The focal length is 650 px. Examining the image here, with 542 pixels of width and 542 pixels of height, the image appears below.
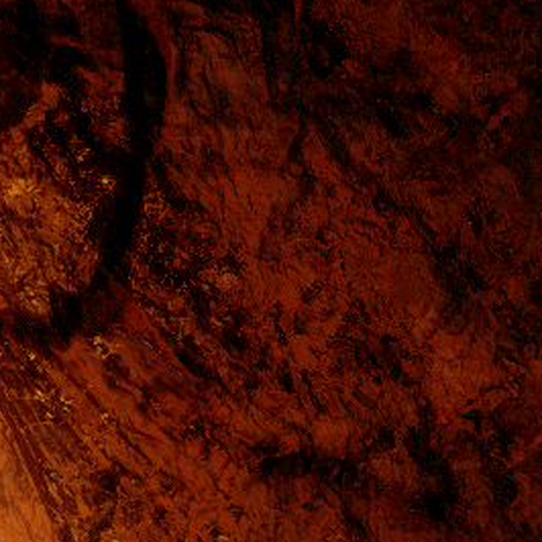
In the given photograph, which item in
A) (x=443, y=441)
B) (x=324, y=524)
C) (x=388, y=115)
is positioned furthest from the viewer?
(x=324, y=524)

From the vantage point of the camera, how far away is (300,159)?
4.15ft

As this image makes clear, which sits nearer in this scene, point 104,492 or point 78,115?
point 78,115

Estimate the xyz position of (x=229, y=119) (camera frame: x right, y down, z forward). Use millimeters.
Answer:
(-68, -281, 1334)

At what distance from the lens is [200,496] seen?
173 centimetres

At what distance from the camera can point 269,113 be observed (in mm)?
1280

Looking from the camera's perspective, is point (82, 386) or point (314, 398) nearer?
point (314, 398)

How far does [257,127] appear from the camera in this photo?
1304 millimetres

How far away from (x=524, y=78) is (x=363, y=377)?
0.65 m

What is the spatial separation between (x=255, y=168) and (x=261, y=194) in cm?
5

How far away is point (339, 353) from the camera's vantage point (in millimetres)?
1358

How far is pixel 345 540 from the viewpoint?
152 centimetres

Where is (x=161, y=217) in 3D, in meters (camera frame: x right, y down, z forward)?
(-0.22, -0.10, 1.49)

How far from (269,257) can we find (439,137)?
1.45 ft

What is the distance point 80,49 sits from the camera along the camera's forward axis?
1488 mm

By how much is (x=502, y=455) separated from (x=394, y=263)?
0.44 meters

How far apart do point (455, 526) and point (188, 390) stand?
71cm

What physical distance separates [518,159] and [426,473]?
682 millimetres

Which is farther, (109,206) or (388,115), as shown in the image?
(109,206)

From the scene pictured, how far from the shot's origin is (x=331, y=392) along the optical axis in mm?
1405

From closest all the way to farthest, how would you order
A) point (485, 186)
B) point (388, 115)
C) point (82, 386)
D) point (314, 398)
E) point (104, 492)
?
point (485, 186) → point (388, 115) → point (314, 398) → point (82, 386) → point (104, 492)

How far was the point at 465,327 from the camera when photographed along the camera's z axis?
1.14m

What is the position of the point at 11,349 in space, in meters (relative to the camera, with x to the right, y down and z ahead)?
(-0.74, 0.25, 2.04)
